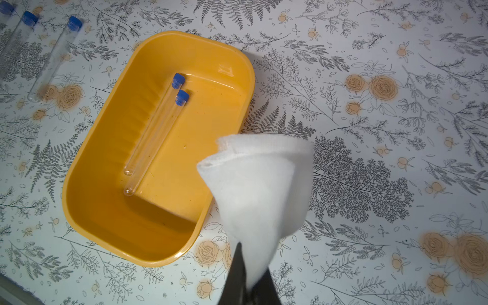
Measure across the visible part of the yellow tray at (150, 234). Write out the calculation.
Physical size ≈ 24.8 cm
Edge pixels: (113, 252), (198, 36)
Size in the image = √((198 − 113)² + (252 − 36)²) = 232 px
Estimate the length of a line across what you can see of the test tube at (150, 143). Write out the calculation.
Physical size ≈ 16.1 cm
Edge pixels: (123, 191), (181, 90)
Size in the image = √((181 − 123)² + (191 − 90)²) = 116 px
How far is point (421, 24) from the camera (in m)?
0.27
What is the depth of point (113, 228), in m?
0.19
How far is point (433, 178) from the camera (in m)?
0.22
